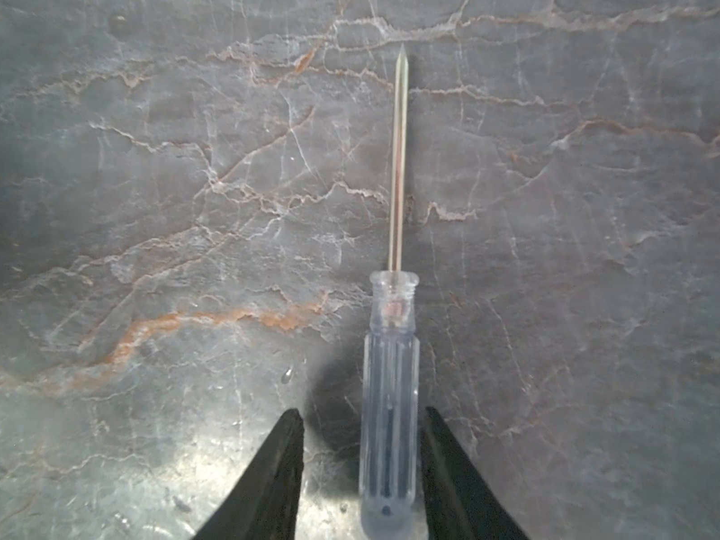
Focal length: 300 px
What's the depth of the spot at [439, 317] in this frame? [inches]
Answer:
4.1in.
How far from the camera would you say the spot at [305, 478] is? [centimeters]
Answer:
10.6cm.
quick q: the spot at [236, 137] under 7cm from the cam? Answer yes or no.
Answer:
No.
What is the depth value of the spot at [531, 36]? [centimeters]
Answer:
10.2cm.
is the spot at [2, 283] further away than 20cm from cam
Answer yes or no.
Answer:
No.
